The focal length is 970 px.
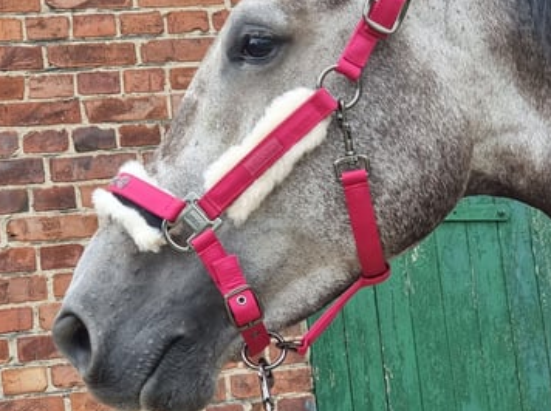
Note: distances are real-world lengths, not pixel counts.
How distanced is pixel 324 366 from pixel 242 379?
0.74ft

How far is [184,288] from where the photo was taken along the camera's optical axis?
4.28ft

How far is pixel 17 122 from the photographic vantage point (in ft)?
7.29

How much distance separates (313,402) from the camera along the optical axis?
2382 mm

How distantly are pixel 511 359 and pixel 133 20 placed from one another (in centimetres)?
129

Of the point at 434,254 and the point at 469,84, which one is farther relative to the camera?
the point at 434,254

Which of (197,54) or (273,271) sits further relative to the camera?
(197,54)

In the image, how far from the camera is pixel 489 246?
8.47 ft

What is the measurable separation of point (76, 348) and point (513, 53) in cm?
75

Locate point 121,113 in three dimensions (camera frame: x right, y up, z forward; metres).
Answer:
(-0.36, 0.22, 2.28)

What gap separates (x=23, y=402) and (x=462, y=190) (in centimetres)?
121

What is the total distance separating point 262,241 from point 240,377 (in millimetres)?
1047

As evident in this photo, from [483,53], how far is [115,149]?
1.11 metres

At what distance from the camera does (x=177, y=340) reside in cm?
132

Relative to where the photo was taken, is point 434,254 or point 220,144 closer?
point 220,144

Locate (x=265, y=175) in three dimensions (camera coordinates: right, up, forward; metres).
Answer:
(-0.01, 0.04, 1.29)

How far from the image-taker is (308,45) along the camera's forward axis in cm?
134

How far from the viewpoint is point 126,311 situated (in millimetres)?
1290

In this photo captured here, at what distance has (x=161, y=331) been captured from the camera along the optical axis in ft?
4.26

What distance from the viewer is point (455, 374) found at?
8.20 ft

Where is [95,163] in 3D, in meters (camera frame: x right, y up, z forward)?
(-0.42, 0.10, 2.26)
